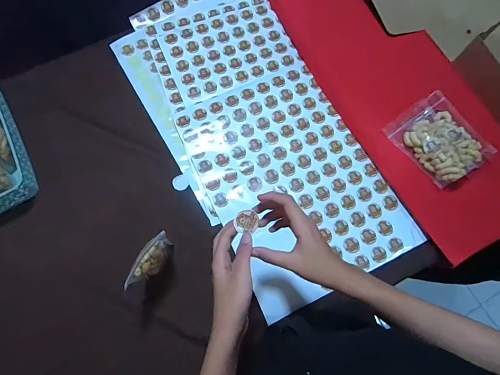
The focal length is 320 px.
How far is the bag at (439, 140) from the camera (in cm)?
64.8
